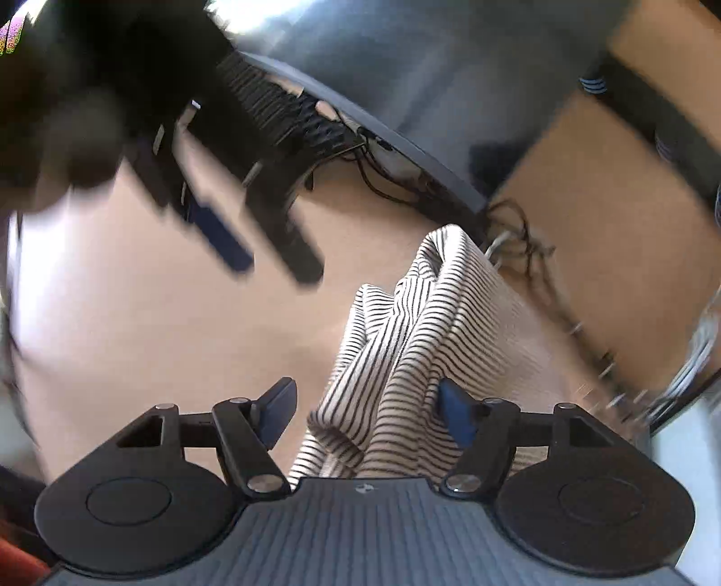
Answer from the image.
Could you figure out which of pixel [151, 179] and pixel [310, 66] is farther away?

pixel [310, 66]

please estimate depth for the monitor at pixel [406, 68]
Report lengths in centimetres. Digits only.

28.6

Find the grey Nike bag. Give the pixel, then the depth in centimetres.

Not in frame

Please report the distance between the lens and pixel [372, 158]. Report lengths in centimetres. Digits only.

45.5

